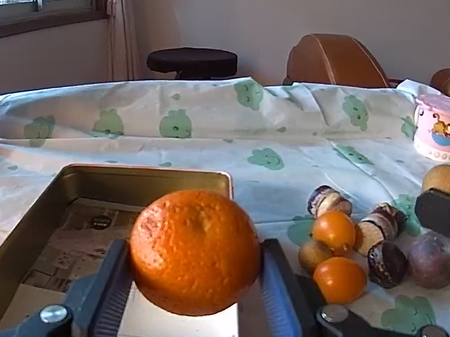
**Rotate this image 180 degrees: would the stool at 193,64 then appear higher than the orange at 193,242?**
no

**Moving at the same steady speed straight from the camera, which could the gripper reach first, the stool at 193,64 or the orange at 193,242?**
the orange

